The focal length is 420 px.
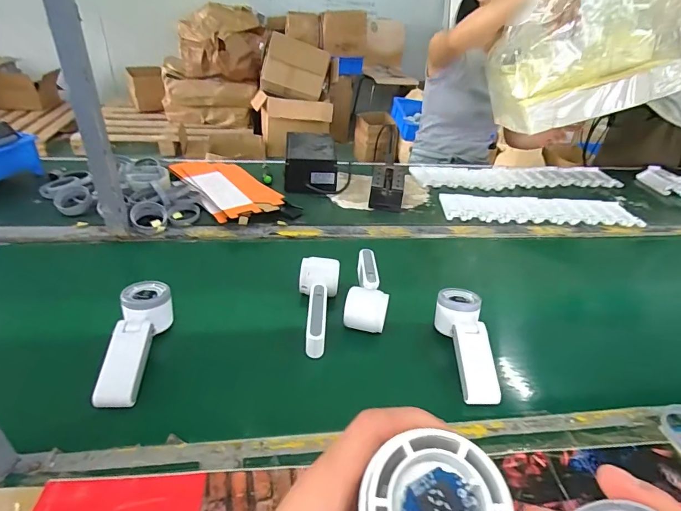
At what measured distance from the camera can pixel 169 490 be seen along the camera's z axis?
386mm

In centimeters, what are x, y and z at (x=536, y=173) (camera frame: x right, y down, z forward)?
(50.7, -21.4, 108.3)

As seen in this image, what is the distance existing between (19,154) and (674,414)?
1.152 meters

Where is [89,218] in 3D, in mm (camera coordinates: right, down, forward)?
(-462, -69, 772)

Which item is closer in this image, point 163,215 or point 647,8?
point 163,215

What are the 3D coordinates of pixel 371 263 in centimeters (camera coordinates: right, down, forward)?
(4.8, 1.2, 66.5)

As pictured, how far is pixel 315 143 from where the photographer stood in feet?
3.027

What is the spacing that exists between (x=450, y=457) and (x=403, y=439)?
0.020 metres

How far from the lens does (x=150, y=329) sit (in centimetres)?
51.3

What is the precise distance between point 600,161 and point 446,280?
627 millimetres

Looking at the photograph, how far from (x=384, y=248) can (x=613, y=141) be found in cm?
76.7

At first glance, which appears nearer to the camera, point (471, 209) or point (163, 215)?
point (163, 215)

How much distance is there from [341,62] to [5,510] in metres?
2.693

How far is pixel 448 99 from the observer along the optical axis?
1.248 metres

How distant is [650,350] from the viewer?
4.527 feet

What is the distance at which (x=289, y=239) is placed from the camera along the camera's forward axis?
2.520 feet

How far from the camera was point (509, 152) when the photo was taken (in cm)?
249.9

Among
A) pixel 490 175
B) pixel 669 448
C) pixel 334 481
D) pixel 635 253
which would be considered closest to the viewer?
pixel 334 481

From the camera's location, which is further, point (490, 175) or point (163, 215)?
point (490, 175)

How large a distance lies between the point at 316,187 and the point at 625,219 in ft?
2.176

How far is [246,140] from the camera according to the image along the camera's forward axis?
2.339 m

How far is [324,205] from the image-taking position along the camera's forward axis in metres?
0.878

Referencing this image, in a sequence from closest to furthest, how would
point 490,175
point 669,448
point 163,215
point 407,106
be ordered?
point 669,448, point 163,215, point 490,175, point 407,106
